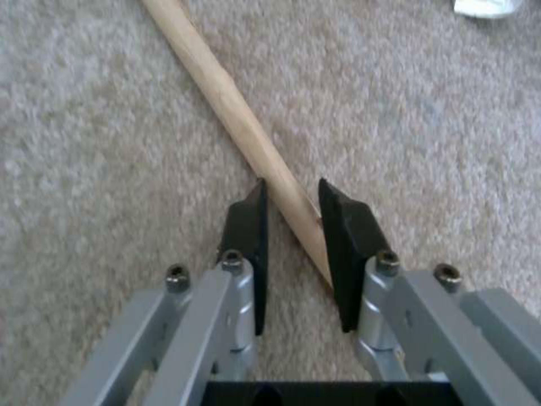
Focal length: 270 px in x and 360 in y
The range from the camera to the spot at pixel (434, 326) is 61 millimetres.
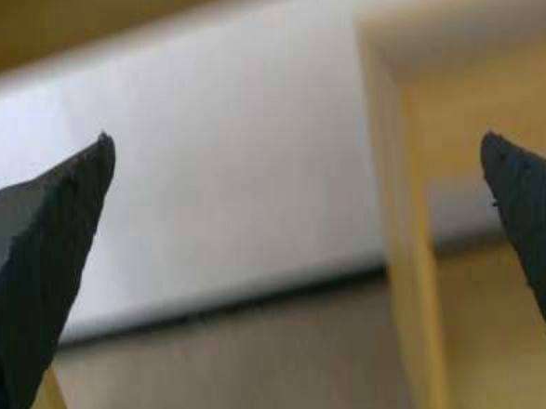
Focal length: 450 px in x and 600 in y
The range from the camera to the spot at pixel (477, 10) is 530 millimetres.
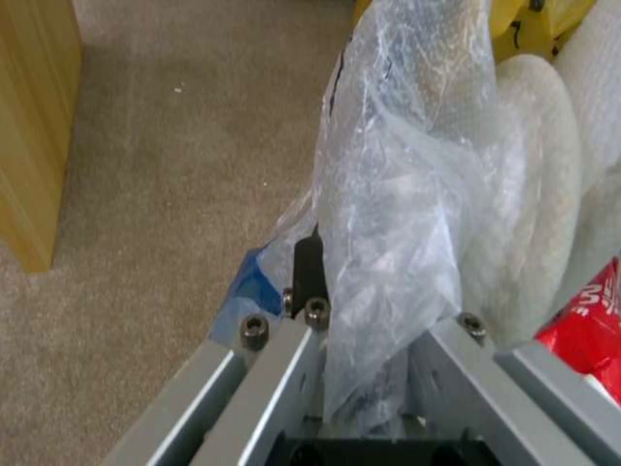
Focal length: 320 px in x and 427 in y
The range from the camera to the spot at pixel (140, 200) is 486 millimetres.
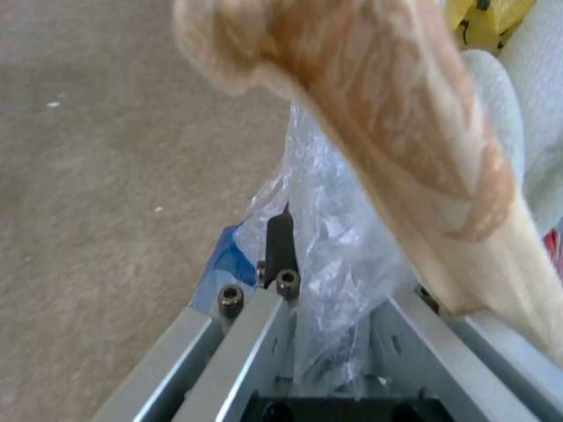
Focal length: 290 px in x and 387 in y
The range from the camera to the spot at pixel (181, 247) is 407 millimetres.
